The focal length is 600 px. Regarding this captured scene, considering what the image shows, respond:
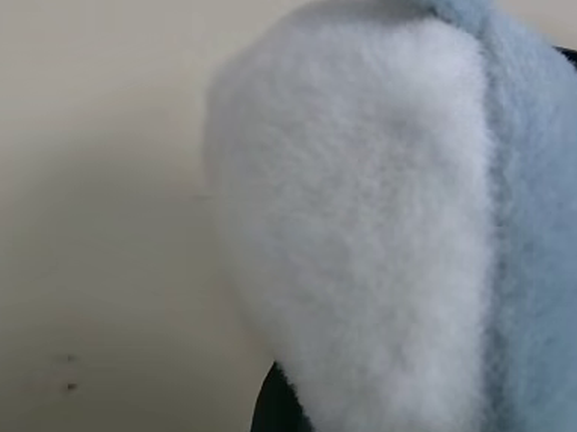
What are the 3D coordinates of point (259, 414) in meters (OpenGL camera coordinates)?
(-0.003, -0.022, -0.066)

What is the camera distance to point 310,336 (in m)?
0.062

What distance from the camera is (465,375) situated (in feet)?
0.180

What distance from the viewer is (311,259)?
0.062m

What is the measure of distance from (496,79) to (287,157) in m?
0.024

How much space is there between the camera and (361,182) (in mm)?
61

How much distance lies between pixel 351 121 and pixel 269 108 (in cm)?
1.1

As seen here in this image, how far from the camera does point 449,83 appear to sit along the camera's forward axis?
0.060 m

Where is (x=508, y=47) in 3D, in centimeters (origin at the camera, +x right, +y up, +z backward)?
(2.4, 1.8, -6.1)

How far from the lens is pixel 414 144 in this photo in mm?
60

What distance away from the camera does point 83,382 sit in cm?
14.6

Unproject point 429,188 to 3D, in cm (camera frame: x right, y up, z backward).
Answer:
(1.4, 0.3, -5.8)

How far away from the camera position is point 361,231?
60 millimetres

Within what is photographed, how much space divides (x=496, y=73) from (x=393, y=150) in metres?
0.013

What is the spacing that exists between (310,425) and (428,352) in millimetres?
16

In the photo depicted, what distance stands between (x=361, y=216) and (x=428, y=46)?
0.020 meters

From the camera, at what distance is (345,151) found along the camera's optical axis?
0.063m
